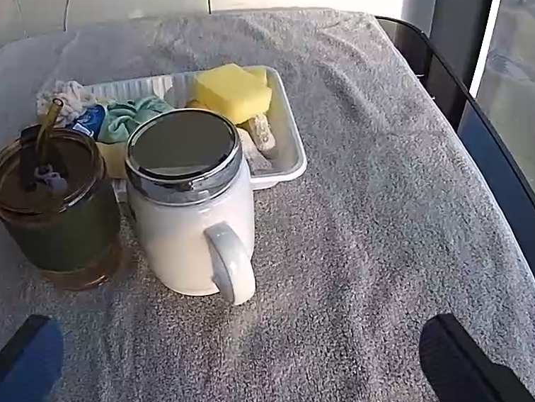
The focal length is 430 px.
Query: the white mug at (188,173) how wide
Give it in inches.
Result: About 3.1 in
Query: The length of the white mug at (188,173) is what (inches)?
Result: About 5.3 in
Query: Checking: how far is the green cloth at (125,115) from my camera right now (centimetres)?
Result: About 42.4 cm
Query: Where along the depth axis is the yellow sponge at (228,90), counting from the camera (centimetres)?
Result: About 41.3 cm
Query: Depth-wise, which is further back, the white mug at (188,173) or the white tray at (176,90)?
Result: The white tray
